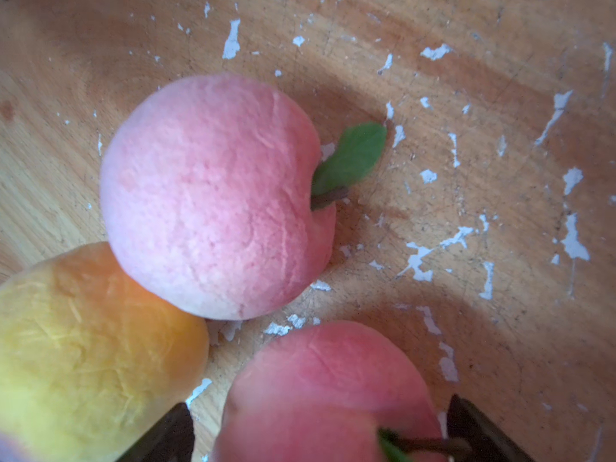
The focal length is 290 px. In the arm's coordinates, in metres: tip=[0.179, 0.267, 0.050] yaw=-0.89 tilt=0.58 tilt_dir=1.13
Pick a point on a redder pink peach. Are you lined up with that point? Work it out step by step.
Redder pink peach: pixel (328, 416)
Where the gripper would land: (322, 416)
Error right in the image ≈ 0.008 m
Error up in the image ≈ 0.013 m
Image right, in the arm's axes = (cos(yaw), sin(yaw)) = (cos(-0.89), sin(-0.89)) = (0.629, -0.777)
Image up, in the arm's axes = (-sin(yaw), cos(yaw)) = (0.777, 0.629)
Move = error right · image right + error up · image up = 0.008 · (0.629, -0.777) + 0.013 · (0.777, 0.629) = (0.015, 0.002) m
New position = tip + move = (0.179, 0.267) + (0.015, 0.002) = (0.194, 0.269) m
Distance to move = √(0.015² + 0.002²) = 0.015 m
Lined up (within 0.02 m)? 0.015 < 0.02, so yes
